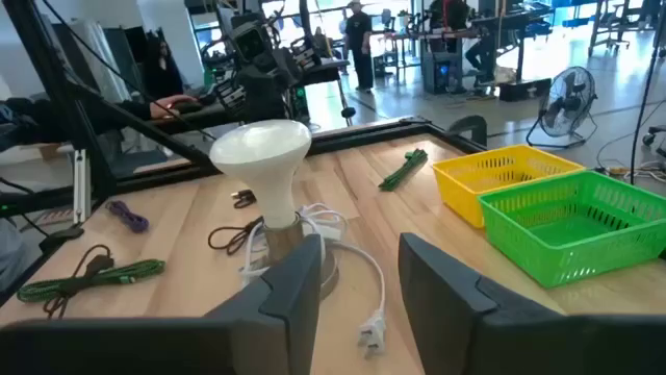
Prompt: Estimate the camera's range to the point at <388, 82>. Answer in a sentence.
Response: From the viewpoint of this photo, the point at <388, 82> is 5.81 meters away.

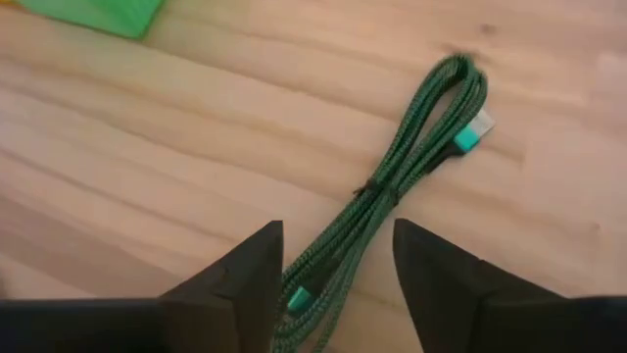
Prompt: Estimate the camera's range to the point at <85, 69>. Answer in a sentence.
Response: From the viewpoint of this photo, the point at <85, 69> is 0.20 meters away.

